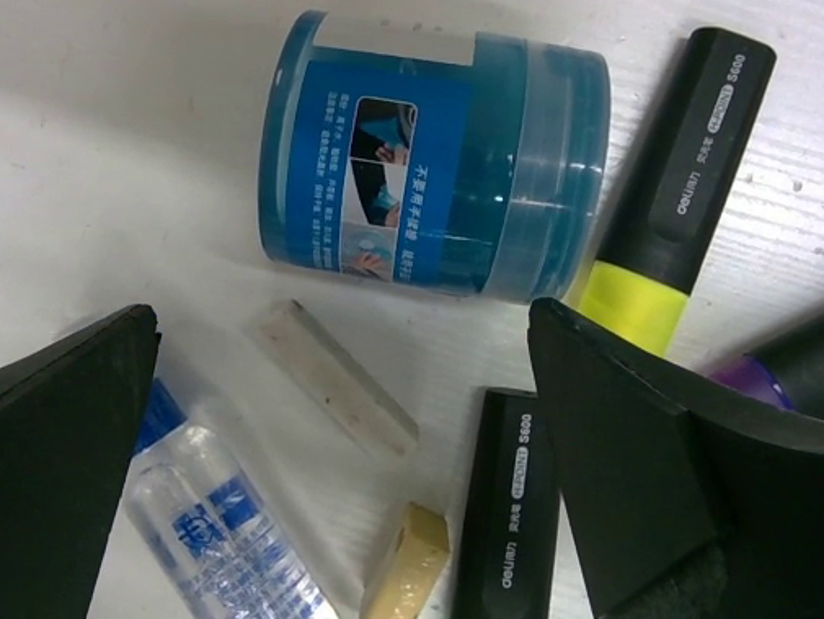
<question>Where does the bottle at <199, 513> sit laterally compared with the fingertips? A rough figure will do. Tell me briefly.</question>
<answer>42 millimeters to the left, more or less.</answer>
<question>How far do I need to slide sideways to line up with the purple highlighter? A rough figure will do. Tell me briefly.</question>
<answer>Looks like 127 millimeters to the right.</answer>
<question>Forward gap along the gripper's axis between gripper tips and the yellow marker at <674, 198>? A rough figure will do. Tell me briefly.</question>
<answer>38 millimeters forward.</answer>
<question>Give me the side offset to the yellow marker at <674, 198>, measured from the fingertips. A rough figure will do. Tell me briefly.</question>
<answer>Close to 90 millimeters to the right.</answer>
<question>Estimate how far from the lens the bottle at <199, 513> is. A rough figure will do. Tell me briefly.</question>
<answer>183 millimeters from the camera.</answer>
